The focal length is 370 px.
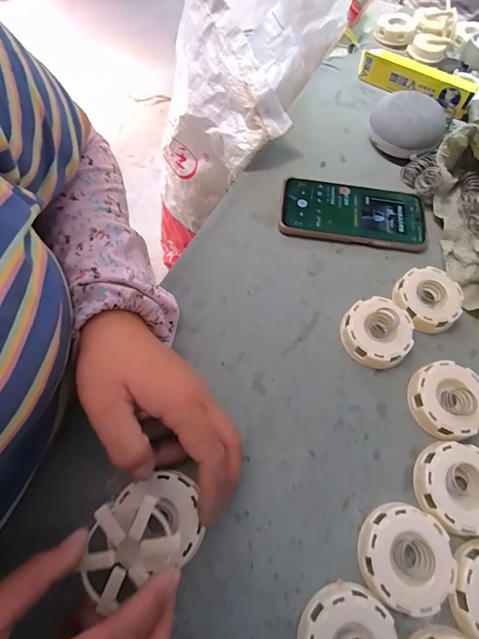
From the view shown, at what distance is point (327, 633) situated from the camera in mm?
247

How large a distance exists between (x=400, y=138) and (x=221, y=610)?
1.621 ft

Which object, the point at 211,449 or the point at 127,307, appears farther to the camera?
the point at 127,307

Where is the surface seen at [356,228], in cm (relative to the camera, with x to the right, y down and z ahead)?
(13.3, -10.3, 39.3)

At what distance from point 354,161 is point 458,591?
437 mm

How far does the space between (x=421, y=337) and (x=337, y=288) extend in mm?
96

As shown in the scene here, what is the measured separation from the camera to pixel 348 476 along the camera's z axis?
0.991 feet

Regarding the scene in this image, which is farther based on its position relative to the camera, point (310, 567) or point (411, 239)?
point (411, 239)

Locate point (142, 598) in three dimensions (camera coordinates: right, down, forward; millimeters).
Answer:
(-50, 150, 215)

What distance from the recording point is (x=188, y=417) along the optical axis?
258 millimetres

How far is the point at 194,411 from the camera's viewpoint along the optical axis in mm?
262

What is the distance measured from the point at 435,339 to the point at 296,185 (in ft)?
0.746

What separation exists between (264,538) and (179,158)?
52.6 cm

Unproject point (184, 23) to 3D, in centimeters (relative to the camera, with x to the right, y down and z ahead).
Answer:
(-6.7, -37.4, 45.1)

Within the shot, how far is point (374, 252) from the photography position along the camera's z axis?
0.393 meters

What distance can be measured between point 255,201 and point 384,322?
0.202m

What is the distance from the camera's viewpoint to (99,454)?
30.9cm

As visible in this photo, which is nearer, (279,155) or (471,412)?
(471,412)

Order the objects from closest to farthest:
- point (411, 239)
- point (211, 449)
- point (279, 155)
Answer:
point (211, 449) → point (411, 239) → point (279, 155)

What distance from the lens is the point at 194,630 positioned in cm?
26.7

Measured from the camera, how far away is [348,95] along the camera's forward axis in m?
0.495

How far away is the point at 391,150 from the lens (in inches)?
17.07

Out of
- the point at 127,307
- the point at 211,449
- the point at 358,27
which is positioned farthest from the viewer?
the point at 358,27
